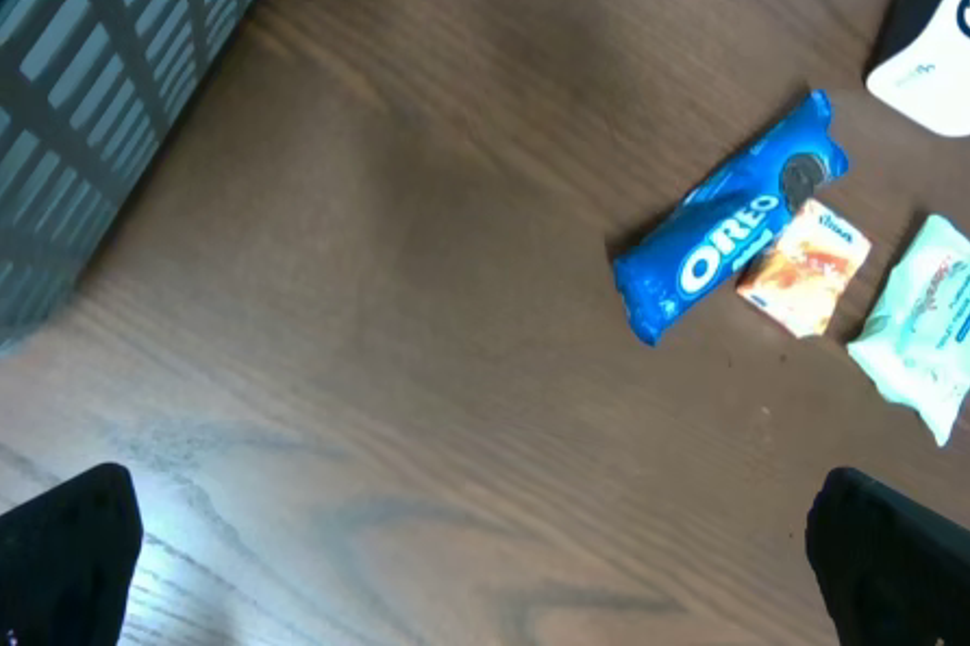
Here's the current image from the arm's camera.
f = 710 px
The lateral offset of the blue packet at 734,212 from the gripper fingertips is 6.1 in right.
The photo places the blue packet at 734,212 at a depth of 16.3 in.
